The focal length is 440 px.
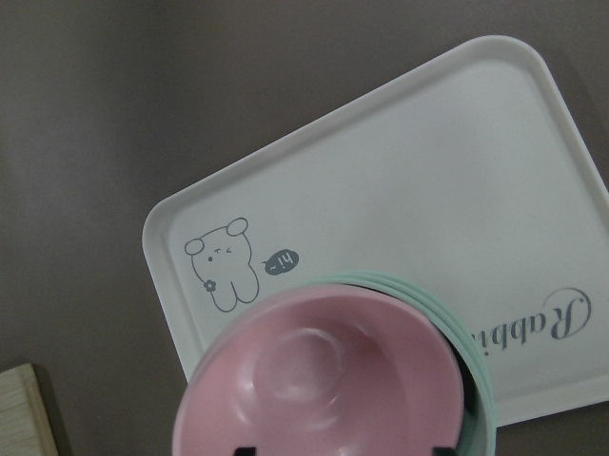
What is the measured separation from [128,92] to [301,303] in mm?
263

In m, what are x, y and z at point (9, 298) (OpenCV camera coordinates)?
(-0.286, 0.070, 0.423)

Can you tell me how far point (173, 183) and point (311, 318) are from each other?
191 millimetres

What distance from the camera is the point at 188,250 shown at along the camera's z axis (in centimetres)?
34.7

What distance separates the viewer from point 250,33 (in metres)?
0.329

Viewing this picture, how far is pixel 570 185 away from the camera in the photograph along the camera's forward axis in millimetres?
256

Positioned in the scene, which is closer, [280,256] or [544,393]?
[544,393]

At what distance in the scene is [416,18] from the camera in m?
0.287

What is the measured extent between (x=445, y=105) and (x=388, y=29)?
0.216ft

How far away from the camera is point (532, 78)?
26.1 centimetres

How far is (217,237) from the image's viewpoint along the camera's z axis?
1.108ft

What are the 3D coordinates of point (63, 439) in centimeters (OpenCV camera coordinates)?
(-22.1, 19.4, 39.9)

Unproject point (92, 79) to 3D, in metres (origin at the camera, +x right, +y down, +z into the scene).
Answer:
(-0.185, -0.128, 0.382)

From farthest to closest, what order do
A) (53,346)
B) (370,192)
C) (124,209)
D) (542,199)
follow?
(53,346)
(124,209)
(370,192)
(542,199)

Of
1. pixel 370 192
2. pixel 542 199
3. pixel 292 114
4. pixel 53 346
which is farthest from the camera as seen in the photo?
pixel 53 346

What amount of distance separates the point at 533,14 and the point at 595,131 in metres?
0.080

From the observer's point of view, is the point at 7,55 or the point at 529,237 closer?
the point at 529,237

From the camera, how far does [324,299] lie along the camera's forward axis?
0.207 meters

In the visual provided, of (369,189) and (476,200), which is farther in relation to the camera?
(369,189)

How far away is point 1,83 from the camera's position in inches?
16.61

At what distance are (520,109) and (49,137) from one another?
388 mm

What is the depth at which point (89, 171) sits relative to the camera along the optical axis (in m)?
0.384

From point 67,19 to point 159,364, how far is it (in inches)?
12.39
